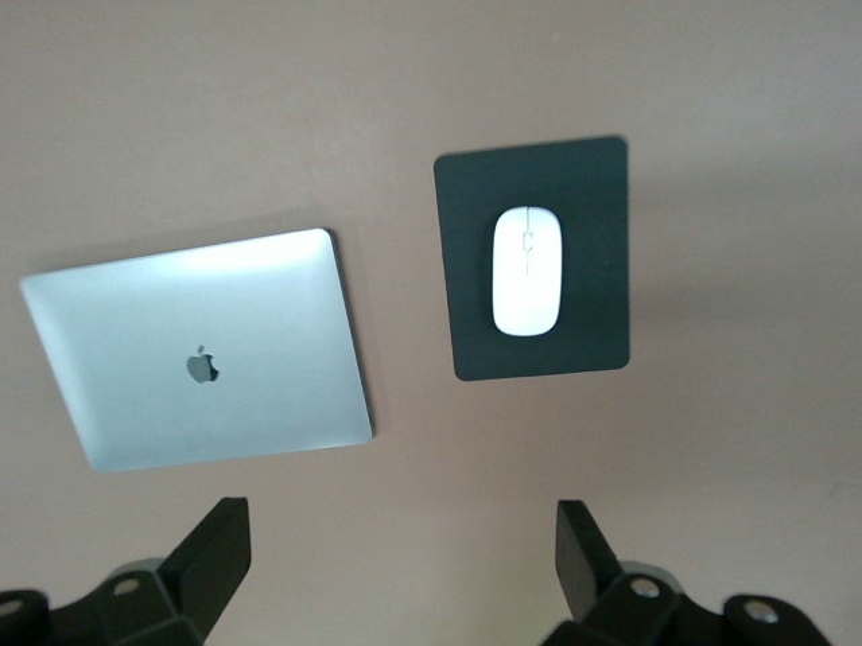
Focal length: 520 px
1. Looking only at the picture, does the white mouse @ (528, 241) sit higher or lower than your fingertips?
higher
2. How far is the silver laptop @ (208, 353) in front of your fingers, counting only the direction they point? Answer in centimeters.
34 cm
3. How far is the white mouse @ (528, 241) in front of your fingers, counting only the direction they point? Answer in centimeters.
28 cm
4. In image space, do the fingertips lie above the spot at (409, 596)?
yes
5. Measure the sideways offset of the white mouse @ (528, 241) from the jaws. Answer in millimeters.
right 88 mm
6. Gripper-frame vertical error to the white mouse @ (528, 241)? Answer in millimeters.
up 111 mm
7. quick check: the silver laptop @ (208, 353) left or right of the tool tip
left
